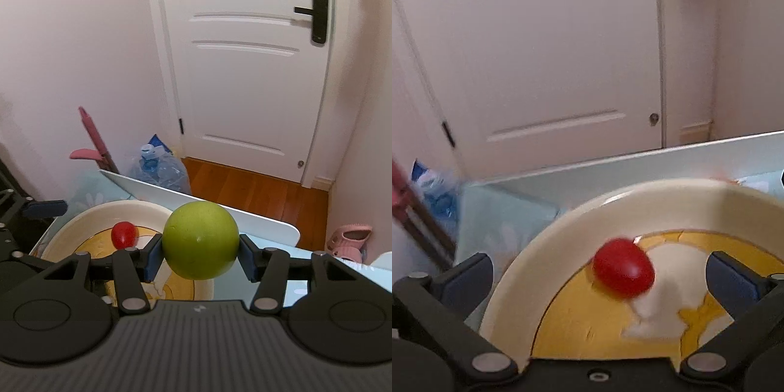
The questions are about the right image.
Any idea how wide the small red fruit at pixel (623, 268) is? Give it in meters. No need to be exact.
I'd say 0.03 meters.
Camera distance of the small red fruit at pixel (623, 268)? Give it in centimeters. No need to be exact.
It's 19 centimeters away.
